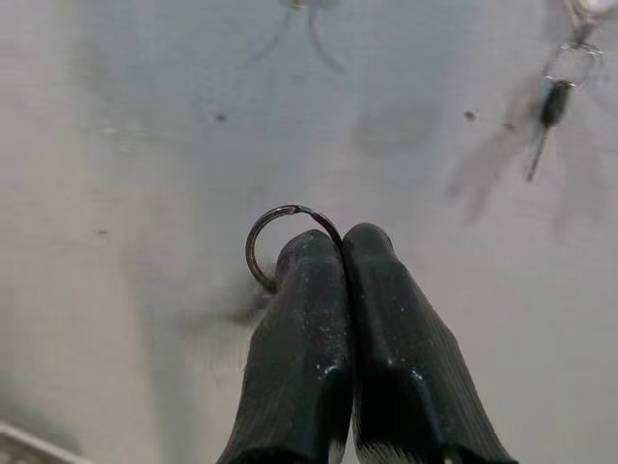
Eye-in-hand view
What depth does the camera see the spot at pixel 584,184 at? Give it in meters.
Depth: 0.306 m.

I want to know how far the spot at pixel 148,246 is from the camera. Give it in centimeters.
It's roughly 48.9 cm from the lens.

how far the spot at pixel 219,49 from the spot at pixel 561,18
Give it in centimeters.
27.5 cm

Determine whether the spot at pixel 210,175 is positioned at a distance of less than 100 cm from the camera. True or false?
true

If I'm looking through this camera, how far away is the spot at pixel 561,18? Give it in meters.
It's about 0.269 m away.

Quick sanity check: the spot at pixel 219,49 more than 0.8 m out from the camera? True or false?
false

